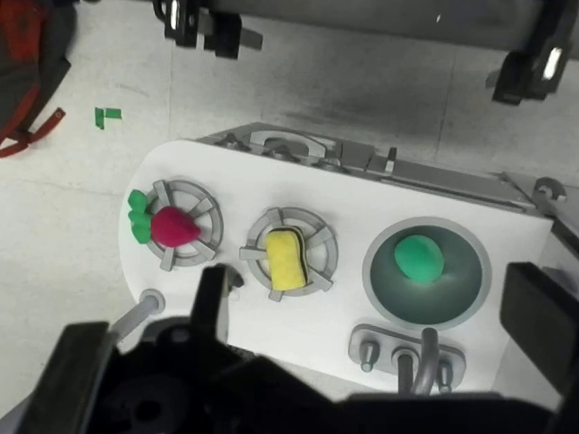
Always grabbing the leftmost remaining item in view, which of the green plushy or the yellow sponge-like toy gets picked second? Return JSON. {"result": "the green plushy"}
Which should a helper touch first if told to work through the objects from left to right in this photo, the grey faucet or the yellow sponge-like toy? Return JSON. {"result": "the yellow sponge-like toy"}
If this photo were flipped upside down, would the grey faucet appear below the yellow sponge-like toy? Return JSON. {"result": "no"}
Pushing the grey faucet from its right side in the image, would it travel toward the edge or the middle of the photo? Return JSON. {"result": "the middle"}
